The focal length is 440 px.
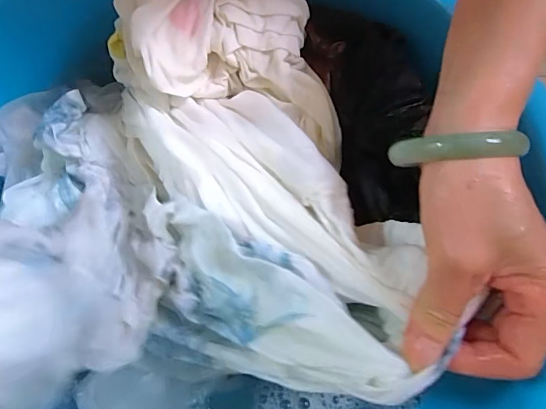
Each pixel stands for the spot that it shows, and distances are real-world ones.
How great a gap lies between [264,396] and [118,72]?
0.913 feet

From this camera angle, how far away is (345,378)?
0.240 m

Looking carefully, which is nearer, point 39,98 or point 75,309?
point 75,309

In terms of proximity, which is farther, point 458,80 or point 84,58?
point 84,58

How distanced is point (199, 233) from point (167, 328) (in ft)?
0.231

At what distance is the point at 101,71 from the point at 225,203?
0.237 meters

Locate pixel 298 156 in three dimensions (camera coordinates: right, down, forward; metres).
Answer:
(0.016, -0.032, 0.281)

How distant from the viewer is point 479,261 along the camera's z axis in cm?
20.5

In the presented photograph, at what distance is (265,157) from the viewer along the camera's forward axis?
0.953 ft

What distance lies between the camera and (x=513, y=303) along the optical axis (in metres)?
0.220

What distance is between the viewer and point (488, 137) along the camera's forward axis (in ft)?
0.706

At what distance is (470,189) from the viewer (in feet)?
0.674

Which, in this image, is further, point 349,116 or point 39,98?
point 39,98

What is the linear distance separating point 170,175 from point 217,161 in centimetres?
4.3

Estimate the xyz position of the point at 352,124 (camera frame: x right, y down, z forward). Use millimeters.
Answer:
(62, -64, 342)

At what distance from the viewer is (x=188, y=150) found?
301 mm

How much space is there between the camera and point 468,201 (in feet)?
0.675

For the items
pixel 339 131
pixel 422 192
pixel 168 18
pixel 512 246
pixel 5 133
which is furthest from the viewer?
pixel 5 133

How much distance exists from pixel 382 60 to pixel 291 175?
0.140 meters

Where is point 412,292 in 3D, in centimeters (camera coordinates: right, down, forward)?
(7.4, 4.5, 24.5)

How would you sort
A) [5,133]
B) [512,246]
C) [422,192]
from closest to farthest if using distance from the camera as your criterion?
[512,246] < [422,192] < [5,133]

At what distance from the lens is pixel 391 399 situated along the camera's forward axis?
0.230 m

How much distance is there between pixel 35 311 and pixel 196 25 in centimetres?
21.0
